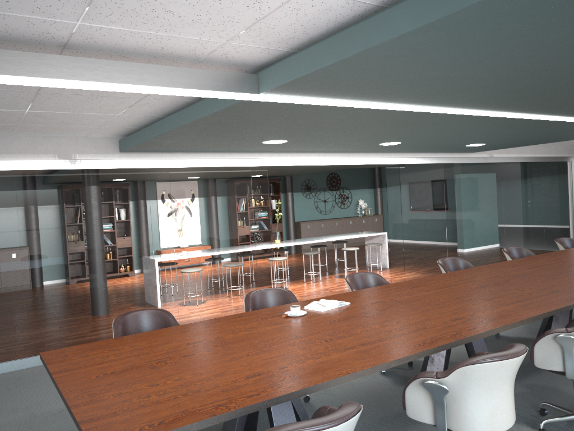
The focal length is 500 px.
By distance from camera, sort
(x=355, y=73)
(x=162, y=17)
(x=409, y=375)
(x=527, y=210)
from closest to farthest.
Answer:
(x=162, y=17) → (x=355, y=73) → (x=409, y=375) → (x=527, y=210)

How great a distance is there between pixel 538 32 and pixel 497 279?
8.45 ft

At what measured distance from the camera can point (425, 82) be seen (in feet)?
8.67

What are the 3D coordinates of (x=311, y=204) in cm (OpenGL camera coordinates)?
(69, 30, -1377)

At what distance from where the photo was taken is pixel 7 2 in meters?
1.71

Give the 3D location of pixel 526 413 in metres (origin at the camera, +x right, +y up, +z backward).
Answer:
(1.53, -1.27, -3.18)

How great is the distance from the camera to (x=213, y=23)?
2027 millimetres

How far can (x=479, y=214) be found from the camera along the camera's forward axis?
8480 mm

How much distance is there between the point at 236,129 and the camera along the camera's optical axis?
3.94 meters

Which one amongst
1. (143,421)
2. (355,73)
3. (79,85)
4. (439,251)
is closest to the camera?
(143,421)

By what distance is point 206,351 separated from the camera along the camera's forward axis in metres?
2.54

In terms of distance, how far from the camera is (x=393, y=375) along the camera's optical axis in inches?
157

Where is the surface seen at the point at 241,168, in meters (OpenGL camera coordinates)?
(-0.55, 0.56, -6.00)

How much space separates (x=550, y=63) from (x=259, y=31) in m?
1.39

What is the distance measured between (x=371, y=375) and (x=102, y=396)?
2.51 metres

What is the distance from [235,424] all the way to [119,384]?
0.68 meters

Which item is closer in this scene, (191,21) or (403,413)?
(191,21)

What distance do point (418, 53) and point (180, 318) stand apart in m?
4.32

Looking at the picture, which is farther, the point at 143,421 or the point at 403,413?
the point at 403,413

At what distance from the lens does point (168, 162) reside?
548cm

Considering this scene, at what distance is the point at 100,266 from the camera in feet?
16.7

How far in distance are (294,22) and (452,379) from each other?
1.66 metres

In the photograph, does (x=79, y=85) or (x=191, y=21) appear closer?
(x=191, y=21)
